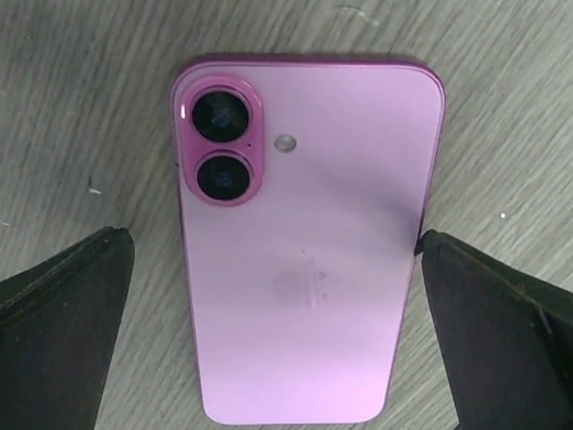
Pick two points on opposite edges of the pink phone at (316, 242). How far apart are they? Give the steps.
Actual size ≈ 7.0 cm
Endpoints: (185, 242), (415, 242)
Apparent size = 415 - 185 = 230 px
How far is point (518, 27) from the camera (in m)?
0.125
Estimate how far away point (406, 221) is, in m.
0.149
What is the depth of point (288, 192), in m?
0.142
